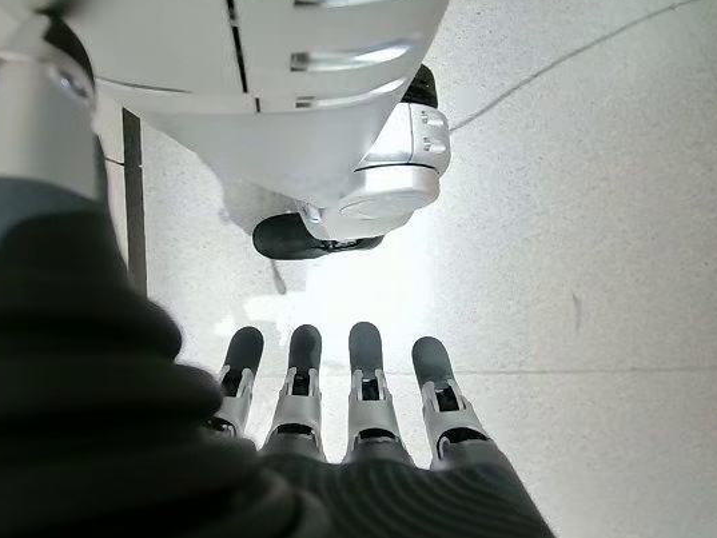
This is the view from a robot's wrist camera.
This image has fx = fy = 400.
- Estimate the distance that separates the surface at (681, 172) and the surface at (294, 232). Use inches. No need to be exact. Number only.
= 20
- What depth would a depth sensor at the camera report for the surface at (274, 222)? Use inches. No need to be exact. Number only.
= 20
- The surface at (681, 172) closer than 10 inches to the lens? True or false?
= False.
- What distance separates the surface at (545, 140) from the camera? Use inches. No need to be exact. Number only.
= 22
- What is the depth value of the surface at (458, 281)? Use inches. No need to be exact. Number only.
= 21
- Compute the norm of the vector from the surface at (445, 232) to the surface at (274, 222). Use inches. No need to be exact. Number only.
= 9
